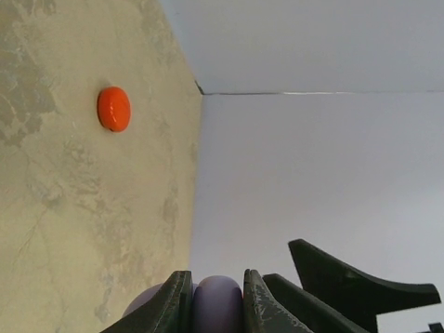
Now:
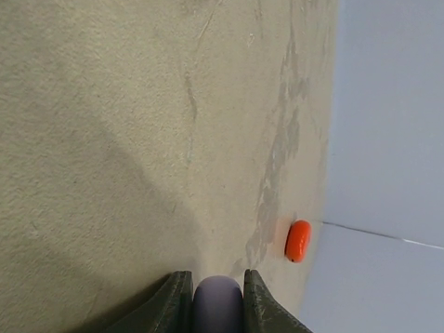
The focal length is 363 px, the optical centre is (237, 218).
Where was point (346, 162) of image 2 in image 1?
[191, 19]
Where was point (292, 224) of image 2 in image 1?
[100, 92]
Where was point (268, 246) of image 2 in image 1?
[44, 115]
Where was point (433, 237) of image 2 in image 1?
[309, 83]
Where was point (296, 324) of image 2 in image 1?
on the gripper
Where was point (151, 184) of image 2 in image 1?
out of view
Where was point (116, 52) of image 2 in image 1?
out of view
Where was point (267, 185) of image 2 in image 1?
out of view
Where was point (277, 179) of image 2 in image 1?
[11, 39]
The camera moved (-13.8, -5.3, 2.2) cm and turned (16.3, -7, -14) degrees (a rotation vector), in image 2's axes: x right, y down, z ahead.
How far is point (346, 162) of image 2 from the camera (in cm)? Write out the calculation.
Same point in image 1: (191, 19)
Lens distortion: small
Corrected for the turn = (191, 19) rotated by (-16.3, 7, 14) degrees = (270, 138)
Shift in x = 270 - 346 = -76 px
Pixels from centre = 270 - 237 = 33 px
Depth = (focal length * move right - pixels from centre * move ahead) / shift = (363 * (-13.8) - 33 * 2.2) / (-76) = (-5009.4 - 72.6) / (-76) = -5082 / (-76) = 66.9 cm
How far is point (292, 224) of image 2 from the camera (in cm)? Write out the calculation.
Same point in image 1: (100, 92)
Lens distortion: small
Corrected for the turn = (100, 92) rotated by (-16.3, 7, 14) degrees = (174, 180)
Shift in x = 174 - 292 = -118 px
Pixels from centre = 174 - 237 = -63 px
Depth = (focal length * move right - pixels from centre * move ahead) / shift = (363 * (-13.8) - (-63) * 2.2) / (-118) = (-5009.4 - (-138.6)) / (-118) = -4870.8 / (-118) = 41.3 cm
